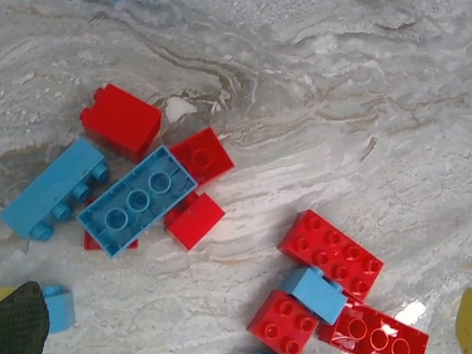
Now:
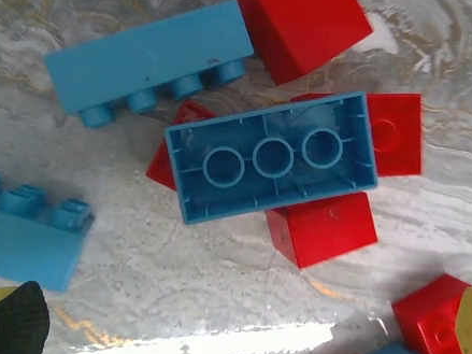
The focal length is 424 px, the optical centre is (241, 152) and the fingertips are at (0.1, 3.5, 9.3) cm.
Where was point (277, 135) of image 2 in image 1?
[135, 188]
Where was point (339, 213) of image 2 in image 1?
[194, 210]
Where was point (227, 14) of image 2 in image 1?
[81, 145]
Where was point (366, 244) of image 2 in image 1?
[220, 219]
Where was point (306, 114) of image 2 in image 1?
[145, 170]
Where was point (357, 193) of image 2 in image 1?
[197, 195]
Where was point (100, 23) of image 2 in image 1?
[22, 186]
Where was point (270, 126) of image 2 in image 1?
[129, 186]
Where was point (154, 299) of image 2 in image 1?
[130, 320]
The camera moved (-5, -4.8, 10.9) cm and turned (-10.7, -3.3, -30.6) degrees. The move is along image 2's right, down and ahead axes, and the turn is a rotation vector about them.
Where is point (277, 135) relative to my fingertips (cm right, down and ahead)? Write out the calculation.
Same point in image 1: (135, 188)
Lens distortion: small
Corrected for the turn = (135, 188) rotated by (10.7, 3.3, 30.6) degrees = (176, 60)
Parallax in x = 176 - 277 = -101 px
Pixels from centre = 176 - 241 = -65 px
Depth = (focal length * move right - pixels from centre * move ahead) / parallax = (424 * (-5) - (-65) * 10.9) / (-101) = (-2120 - (-708.5)) / (-101) = -1411.5 / (-101) = 14.0 cm
Right of the camera = (x - centre x) * depth / focal length = (277 - 241) * 14.0 / 424 = 1.2 cm
Down from the camera = (y - centre y) * depth / focal length = (135 - 152) * 14.0 / 424 = -0.6 cm
From the fingertips = (right, down, depth) - fingertips = (1.2, -0.6, 14.0) - (0.1, 3.5, 9.3) = (1.1, -4.1, 4.7) cm
Is that point where the fingertips would close? no
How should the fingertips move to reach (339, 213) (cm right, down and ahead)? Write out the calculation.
Same point in image 1: (194, 210)
Lens distortion: small
Corrected for the turn = (194, 210) rotated by (10.7, 3.3, 30.6) degrees = (215, 109)
Parallax in x = 215 - 339 = -124 px
Pixels from centre = 215 - 241 = -26 px
Depth = (focal length * move right - pixels from centre * move ahead) / parallax = (424 * (-5) - (-26) * 10.9) / (-124) = (-2120 - (-283.4)) / (-124) = -1836.6 / (-124) = 14.8 cm
Right of the camera = (x - centre x) * depth / focal length = (339 - 241) * 14.8 / 424 = 3.4 cm
Down from the camera = (y - centre y) * depth / focal length = (213 - 152) * 14.8 / 424 = 2.1 cm
From the fingertips = (right, down, depth) - fingertips = (3.4, 2.1, 14.8) - (0.1, 3.5, 9.3) = (3.3, -1.4, 5.5) cm
Is that point where the fingertips would close? no
